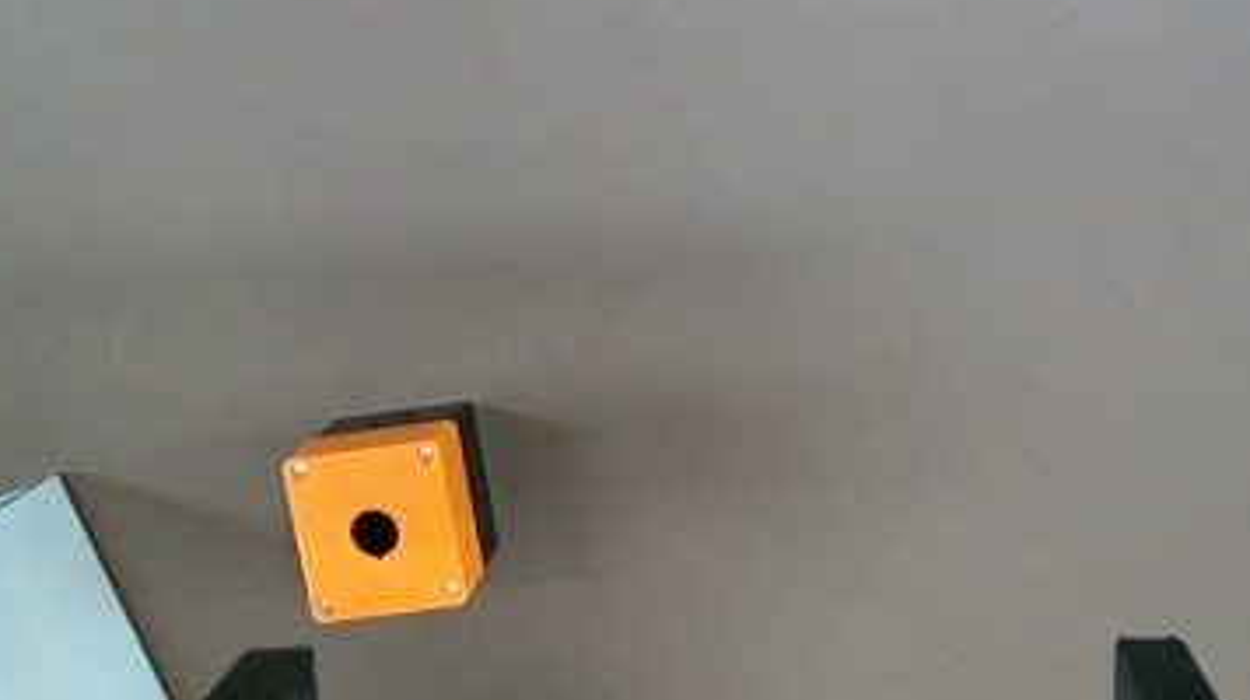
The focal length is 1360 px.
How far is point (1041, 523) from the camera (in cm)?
66.5
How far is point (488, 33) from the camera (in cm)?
63.9
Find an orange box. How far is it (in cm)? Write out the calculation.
Location: (390, 502)
Edge pixels: (294, 532), (487, 497)
Span in pixels = sqrt((487 - 294)^2 + (532 - 497)^2) = 196 px
Actual span: about 8.5 cm
Depth = focal length * actual span / span in pixels = 1360 * 8.5 / 196 = 59.0 cm
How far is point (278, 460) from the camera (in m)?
0.666
